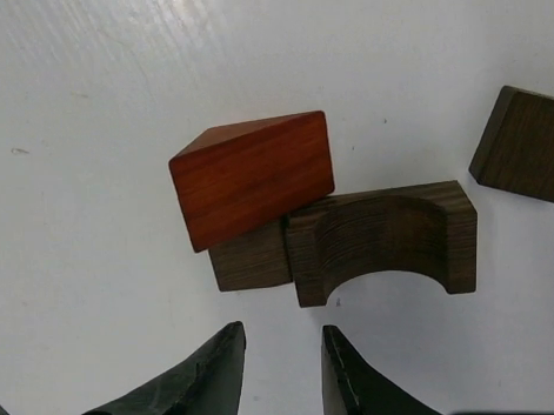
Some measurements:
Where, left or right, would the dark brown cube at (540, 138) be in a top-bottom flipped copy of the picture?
right
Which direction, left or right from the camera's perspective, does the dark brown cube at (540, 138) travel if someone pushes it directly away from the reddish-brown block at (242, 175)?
right
